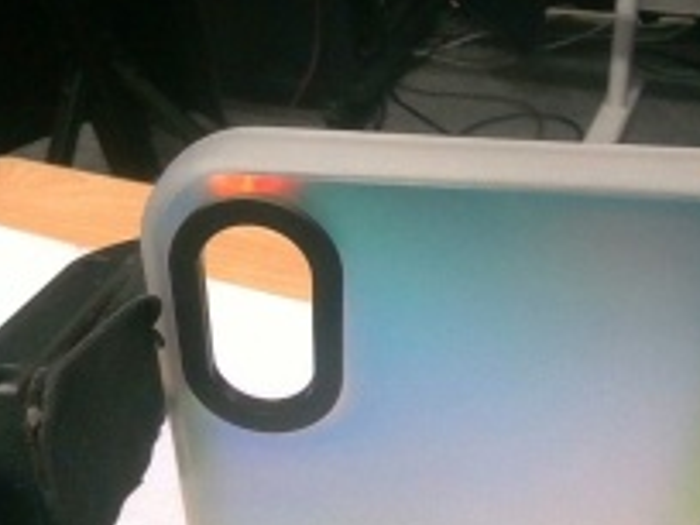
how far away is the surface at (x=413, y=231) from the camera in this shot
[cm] 7.8
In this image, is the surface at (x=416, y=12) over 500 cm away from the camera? no
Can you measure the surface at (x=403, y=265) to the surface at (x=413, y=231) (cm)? 0.4
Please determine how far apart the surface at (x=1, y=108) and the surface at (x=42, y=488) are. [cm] 160.1
